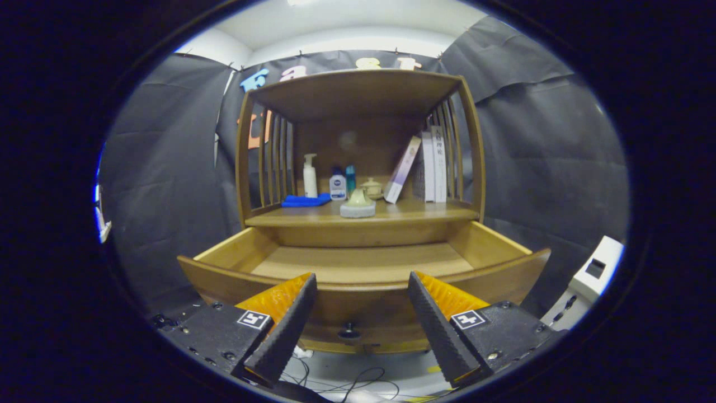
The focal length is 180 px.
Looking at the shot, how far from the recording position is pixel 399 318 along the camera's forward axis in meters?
0.149

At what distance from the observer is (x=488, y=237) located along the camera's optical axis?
272 millimetres

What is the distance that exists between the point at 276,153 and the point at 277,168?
2.38 inches

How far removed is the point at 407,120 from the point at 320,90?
1.260 ft

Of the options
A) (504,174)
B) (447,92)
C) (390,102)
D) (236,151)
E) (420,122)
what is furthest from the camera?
(504,174)

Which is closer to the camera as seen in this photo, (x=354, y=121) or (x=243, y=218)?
(x=243, y=218)

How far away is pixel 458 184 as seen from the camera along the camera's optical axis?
16.87 inches

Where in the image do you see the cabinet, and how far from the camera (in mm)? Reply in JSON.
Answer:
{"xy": [358, 140], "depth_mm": 656}

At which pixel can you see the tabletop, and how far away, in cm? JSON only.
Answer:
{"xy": [425, 212], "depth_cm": 38.1}

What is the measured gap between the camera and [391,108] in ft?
1.775

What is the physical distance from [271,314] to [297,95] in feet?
1.828

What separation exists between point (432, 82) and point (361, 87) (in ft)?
0.629

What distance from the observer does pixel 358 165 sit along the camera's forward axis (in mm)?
674

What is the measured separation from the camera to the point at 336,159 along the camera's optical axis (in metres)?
0.673

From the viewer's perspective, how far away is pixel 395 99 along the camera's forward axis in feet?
1.525

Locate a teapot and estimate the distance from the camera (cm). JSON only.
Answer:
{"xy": [371, 190], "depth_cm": 61.3}

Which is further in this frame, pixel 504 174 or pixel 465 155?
pixel 465 155

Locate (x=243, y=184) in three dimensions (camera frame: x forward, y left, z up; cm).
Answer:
(36.2, 28.8, 5.5)

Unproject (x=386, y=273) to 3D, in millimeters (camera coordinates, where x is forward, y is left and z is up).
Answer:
(338, -47, -161)

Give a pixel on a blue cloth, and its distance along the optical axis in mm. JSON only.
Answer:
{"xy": [305, 200], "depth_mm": 556}

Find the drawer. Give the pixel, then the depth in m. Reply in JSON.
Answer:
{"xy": [358, 263], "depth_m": 0.389}

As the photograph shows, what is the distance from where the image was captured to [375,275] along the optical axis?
331 millimetres
